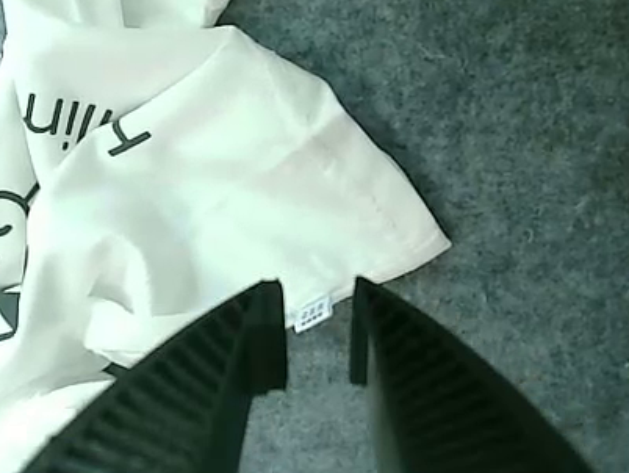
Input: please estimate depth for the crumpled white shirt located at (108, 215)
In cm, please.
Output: Roughly 20.0 cm from the viewpoint.
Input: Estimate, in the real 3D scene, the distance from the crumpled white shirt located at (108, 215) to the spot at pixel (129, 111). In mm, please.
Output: Best guess: 30 mm.
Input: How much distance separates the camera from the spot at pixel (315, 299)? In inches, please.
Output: Maybe 8.5 in.
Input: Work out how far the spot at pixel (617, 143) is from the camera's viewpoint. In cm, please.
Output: 21.7 cm or so.
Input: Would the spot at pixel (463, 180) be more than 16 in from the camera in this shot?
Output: No
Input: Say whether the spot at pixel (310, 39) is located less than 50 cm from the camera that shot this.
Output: Yes
